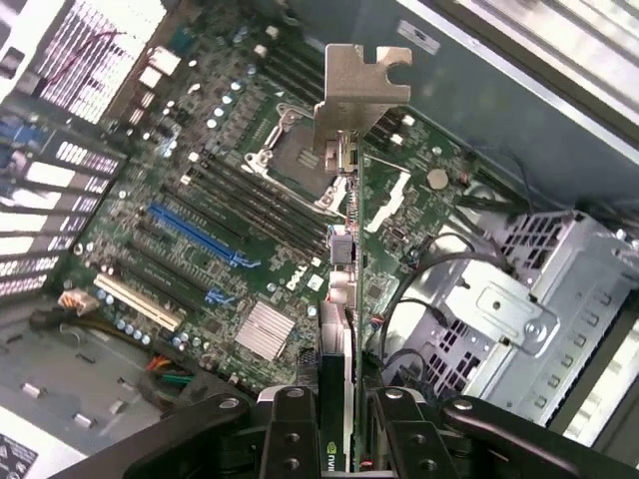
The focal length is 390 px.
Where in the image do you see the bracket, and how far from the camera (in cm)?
(356, 90), 10.8 cm

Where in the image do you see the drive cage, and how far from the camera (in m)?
(508, 299), 0.301 m

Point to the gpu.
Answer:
(343, 319)

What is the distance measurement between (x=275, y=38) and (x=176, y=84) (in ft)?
0.33

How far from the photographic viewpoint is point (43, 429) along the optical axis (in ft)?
0.76

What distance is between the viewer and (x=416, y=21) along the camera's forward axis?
0.809 ft

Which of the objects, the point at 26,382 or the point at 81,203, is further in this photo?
the point at 81,203

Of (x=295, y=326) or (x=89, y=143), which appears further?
(x=295, y=326)

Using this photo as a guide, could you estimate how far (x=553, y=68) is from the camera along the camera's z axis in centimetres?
22.7

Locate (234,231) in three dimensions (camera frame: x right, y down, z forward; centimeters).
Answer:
(-8.0, -1.2, 37.1)

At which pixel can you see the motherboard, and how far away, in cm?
(230,200), 37.0 cm

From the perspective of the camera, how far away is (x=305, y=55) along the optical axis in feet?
1.20

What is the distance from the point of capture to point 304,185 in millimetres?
371

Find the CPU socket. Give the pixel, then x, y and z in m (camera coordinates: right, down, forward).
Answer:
[290,160], at (-0.027, -0.079, 0.370)

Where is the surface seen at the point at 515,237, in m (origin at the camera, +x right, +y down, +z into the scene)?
(0.190, -0.007, 0.376)

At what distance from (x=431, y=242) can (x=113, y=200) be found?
0.31 m

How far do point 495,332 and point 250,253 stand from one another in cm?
22.2

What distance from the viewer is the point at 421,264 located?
1.174 ft

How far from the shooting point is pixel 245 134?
1.211ft

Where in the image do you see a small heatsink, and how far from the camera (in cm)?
[265, 329], 36.8 cm

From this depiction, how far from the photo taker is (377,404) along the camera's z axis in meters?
0.10

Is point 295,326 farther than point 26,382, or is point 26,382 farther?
point 295,326

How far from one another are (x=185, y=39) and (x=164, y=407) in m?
0.32
